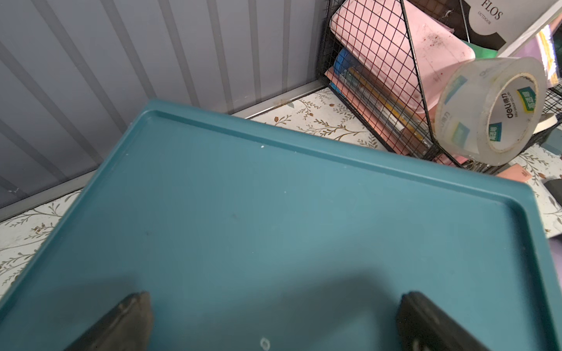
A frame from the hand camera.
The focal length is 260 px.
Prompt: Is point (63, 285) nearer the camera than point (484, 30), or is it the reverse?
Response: Point (63, 285).

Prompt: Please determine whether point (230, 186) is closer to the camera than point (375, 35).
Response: Yep.

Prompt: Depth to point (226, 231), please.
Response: 4.5 inches.

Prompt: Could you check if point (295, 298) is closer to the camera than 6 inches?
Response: Yep.

